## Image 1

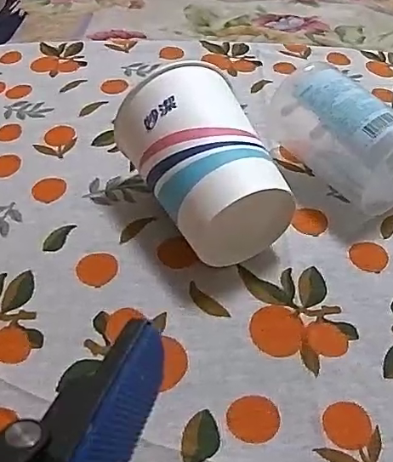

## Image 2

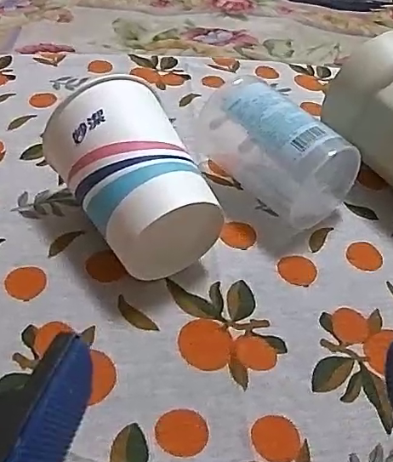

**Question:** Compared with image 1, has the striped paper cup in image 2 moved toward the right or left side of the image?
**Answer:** Left.

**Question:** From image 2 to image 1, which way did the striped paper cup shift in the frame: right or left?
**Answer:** Right.

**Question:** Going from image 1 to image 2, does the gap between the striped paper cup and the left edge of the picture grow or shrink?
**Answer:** Shrink.

